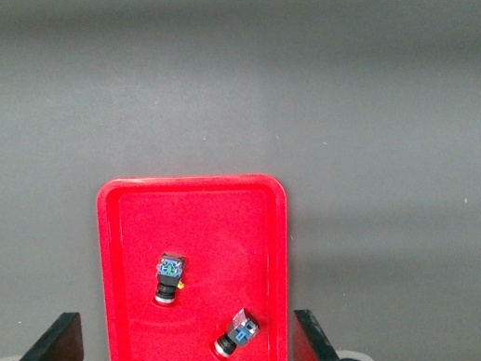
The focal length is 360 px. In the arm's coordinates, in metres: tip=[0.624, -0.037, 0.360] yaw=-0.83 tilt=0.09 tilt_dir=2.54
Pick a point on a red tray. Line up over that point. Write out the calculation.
Red tray: at (221, 221)
Going straight down, the gripper lands at: (226, 213)
Offset right in the picture ≈ -0.006 m
Offset up in the picture ≈ -0.012 m
Picture right, in the arm's axes = (cos(yaw), sin(yaw)) = (cos(-0.83), sin(-0.83)) = (0.675, -0.738)
Picture up, in the arm's axes = (-sin(yaw), cos(yaw)) = (0.738, 0.675)
Move = offset right × picture right + offset up × picture up = -0.006 × (0.675, -0.738) + (-0.012) × (0.738, 0.675) = (-0.013, -0.004) m
Goal = tip + move = (0.624, -0.037) + (-0.013, -0.004) = (0.611, -0.041) m
Distance to move = √((-0.013)² + (-0.004)²) = 0.014 m
Lined up before the move (within 0.02 m)? 0.014 < 0.02, so yes
